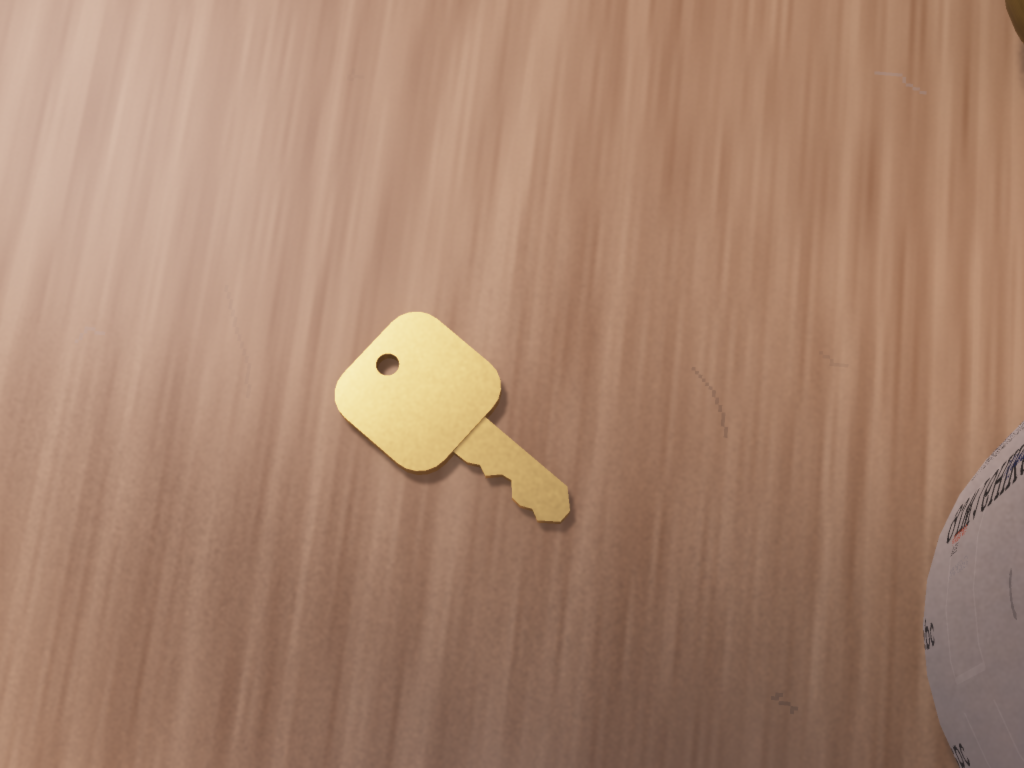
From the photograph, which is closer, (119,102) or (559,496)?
(559,496)

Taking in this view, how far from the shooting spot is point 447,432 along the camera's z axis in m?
0.272

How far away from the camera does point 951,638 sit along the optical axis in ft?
0.781

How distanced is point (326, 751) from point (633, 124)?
0.121m

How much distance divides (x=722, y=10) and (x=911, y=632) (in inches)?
4.58

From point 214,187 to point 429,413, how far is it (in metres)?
0.058

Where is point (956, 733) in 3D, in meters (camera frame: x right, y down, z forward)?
(0.067, 0.052, 0.245)

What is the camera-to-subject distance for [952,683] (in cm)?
24.0

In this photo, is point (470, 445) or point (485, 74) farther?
point (485, 74)

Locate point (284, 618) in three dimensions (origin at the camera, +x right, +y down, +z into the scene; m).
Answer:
(-0.037, 0.038, 0.267)

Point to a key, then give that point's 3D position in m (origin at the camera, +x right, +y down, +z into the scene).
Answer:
(441, 411), at (-0.012, 0.005, 0.273)

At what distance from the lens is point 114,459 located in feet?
0.905

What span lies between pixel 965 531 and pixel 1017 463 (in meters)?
0.026

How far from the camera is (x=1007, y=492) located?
21.5 centimetres

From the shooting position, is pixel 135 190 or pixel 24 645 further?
pixel 135 190

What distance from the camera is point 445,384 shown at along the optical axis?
0.902ft

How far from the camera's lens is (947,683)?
0.243 m

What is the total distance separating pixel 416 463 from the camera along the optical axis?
0.889ft
